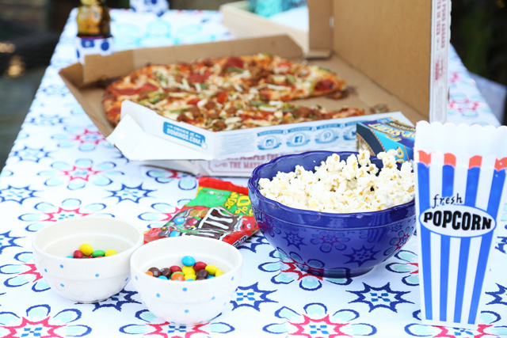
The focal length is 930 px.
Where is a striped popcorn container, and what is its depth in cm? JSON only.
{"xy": [457, 216], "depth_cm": 83.4}
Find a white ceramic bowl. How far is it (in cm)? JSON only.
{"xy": [186, 291], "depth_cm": 83.6}
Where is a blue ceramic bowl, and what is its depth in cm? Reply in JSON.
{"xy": [329, 229], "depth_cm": 89.0}
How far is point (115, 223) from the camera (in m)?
0.94
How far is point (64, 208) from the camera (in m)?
1.13
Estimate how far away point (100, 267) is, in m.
0.87
